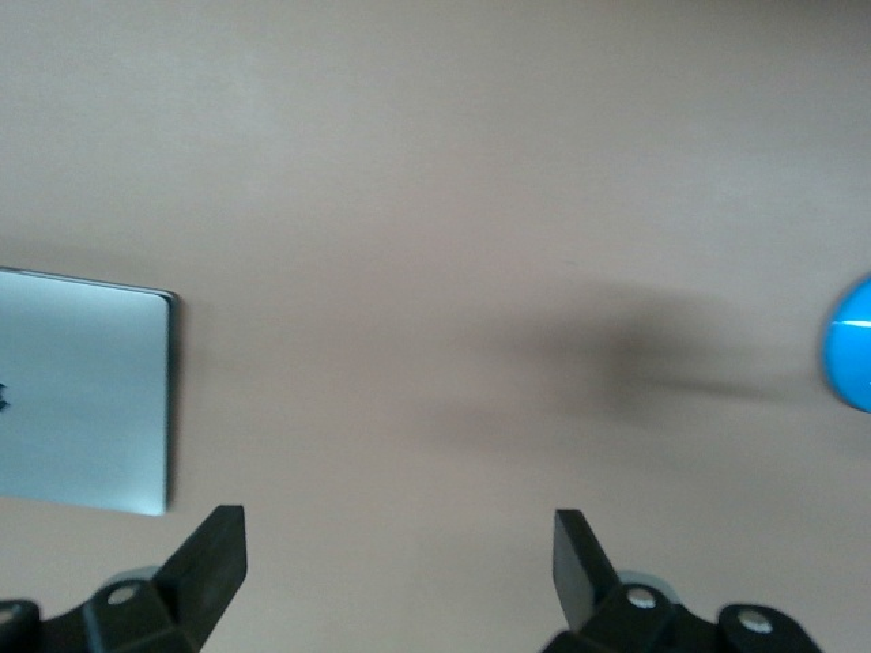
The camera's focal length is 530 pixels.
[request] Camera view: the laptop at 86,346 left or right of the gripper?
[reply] Left, no doubt.
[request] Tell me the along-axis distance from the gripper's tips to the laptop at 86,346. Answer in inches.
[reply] Something like 11.4 inches.
